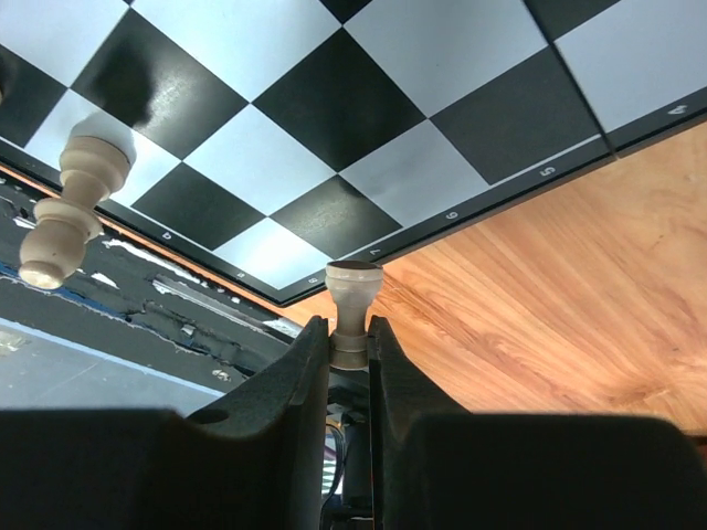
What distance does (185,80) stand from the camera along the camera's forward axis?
11.4 centimetres

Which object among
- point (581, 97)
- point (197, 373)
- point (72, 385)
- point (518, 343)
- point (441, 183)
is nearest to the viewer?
point (581, 97)

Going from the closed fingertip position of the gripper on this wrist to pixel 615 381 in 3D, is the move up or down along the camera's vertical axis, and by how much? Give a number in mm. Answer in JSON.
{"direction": "down", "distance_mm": 57}

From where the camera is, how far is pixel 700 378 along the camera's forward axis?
0.288 metres

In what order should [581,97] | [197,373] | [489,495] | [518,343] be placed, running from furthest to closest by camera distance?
[197,373] → [518,343] → [581,97] → [489,495]

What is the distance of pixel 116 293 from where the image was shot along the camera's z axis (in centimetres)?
24.0

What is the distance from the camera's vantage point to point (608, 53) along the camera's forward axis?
101mm

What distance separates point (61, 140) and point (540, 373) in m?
0.277

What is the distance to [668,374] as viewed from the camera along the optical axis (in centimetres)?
28.7

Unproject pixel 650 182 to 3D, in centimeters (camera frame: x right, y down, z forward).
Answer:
(9.9, -2.8, 15.4)

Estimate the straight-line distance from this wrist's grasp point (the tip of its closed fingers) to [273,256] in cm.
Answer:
4.3

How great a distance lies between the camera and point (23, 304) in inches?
9.66

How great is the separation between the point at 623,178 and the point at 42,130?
175mm

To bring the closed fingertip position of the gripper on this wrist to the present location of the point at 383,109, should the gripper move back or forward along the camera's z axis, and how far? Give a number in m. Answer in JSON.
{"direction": "back", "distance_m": 0.032}

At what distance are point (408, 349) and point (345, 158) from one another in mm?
167

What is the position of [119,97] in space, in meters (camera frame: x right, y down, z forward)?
(-0.058, -0.042, 0.119)

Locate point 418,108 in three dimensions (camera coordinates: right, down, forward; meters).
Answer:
(0.016, -0.039, 0.116)

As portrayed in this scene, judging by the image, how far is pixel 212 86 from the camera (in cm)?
11.5

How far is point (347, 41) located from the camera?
103mm

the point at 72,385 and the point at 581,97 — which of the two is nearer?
the point at 581,97

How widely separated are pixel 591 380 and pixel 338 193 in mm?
242

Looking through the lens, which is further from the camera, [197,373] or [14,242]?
[197,373]

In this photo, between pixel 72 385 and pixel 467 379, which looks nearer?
pixel 467 379

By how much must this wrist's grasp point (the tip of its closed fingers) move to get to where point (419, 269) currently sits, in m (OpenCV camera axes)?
(0.029, -0.016, 0.056)

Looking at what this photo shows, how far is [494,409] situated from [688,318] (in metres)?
0.164

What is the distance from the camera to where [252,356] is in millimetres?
297
